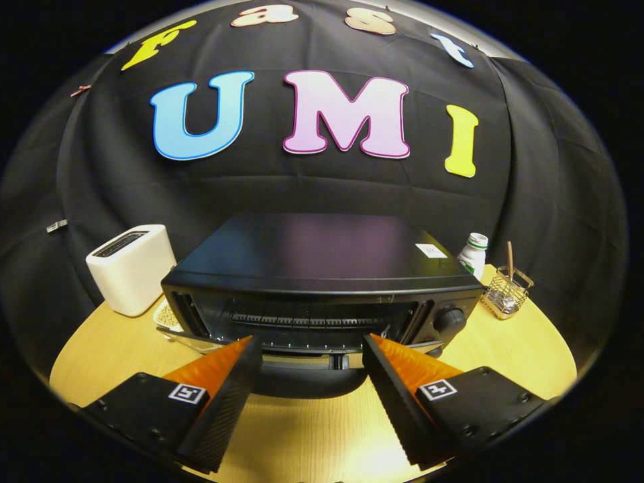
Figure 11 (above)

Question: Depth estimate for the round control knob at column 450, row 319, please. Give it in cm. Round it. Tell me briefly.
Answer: 18 cm from the camera.

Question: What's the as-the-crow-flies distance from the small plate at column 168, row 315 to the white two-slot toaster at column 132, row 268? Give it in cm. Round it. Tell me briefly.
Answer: About 12 cm, straight-line.

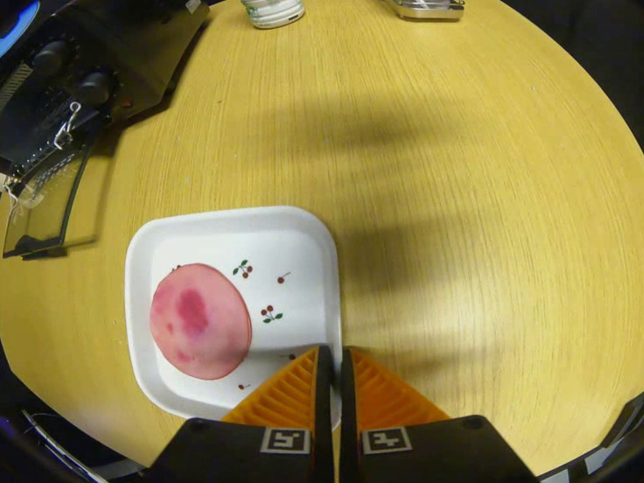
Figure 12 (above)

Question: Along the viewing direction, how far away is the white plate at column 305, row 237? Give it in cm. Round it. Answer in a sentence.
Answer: The depth is 17 cm.

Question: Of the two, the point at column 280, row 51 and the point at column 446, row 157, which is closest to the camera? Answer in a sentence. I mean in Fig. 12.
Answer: That would be the point at column 446, row 157.

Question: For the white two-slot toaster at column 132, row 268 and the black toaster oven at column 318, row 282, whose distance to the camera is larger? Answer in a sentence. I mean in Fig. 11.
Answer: It would be the white two-slot toaster.

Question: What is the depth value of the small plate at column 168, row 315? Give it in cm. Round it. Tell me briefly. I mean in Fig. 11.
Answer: Depth: 31 cm.

